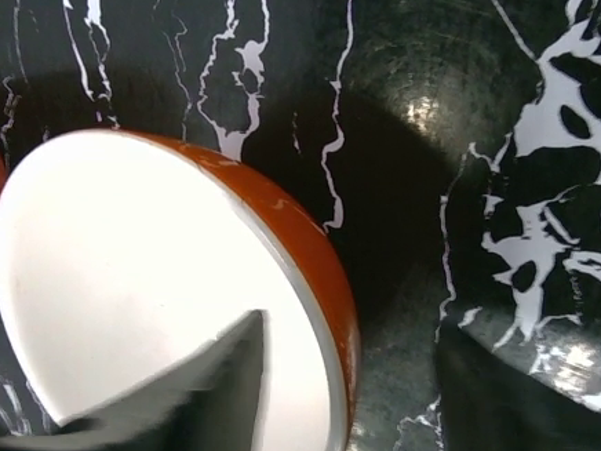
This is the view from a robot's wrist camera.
1. Which lies at a shorter distance from the camera: the surface at (458, 349) or the surface at (290, 43)?
The surface at (458, 349)
2. Guess how far the surface at (40, 299) is from the lens.
17 cm
3. What's the camera depth reading for the surface at (93, 253)?
17 cm
4. Give me the depth of the surface at (549, 88).
13 cm
5. Is the surface at (465, 442) less than 20 cm from the camera? Return a boolean.
True
6. How far away does the surface at (46, 175) sit from the point where this was shot?
15 cm
